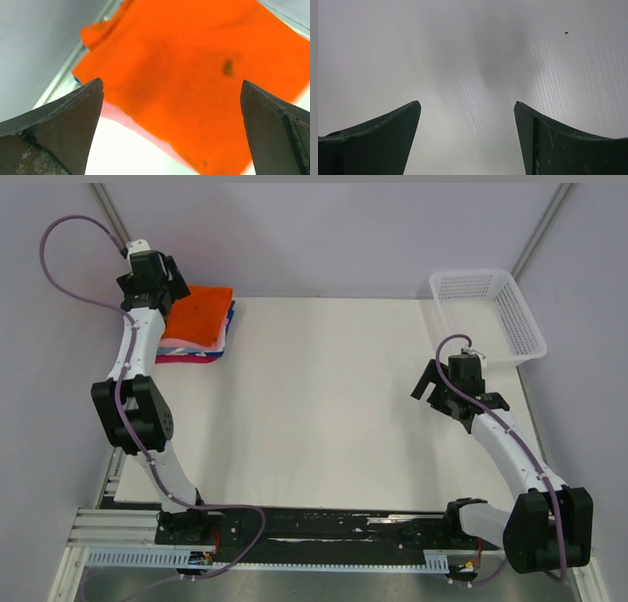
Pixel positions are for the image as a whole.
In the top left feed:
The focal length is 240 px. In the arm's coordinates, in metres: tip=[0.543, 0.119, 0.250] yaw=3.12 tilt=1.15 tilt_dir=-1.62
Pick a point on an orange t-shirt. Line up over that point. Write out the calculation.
Orange t-shirt: at (199, 66)
Going straight down, the gripper lands at: (163, 101)
Offset right in the image ≈ 0.042 m
Offset up in the image ≈ 0.042 m
Image right, in the arm's axes = (cos(yaw), sin(yaw)) = (cos(3.12), sin(3.12)) = (-1.000, 0.022)
Image up, in the arm's axes = (-sin(yaw), cos(yaw)) = (-0.022, -1.000)
Move = offset right × image right + offset up × image up = 0.042 × (-1.000, 0.022) + 0.042 × (-0.022, -1.000) = (-0.043, -0.041) m
Goal = tip + move = (0.543, 0.119) + (-0.043, -0.041) = (0.500, 0.078) m
Length of the move = √((-0.043)² + (-0.041)²) = 0.059 m
Lined up to begin with (within 0.02 m)? 0.059 ≥ 0.02, so no
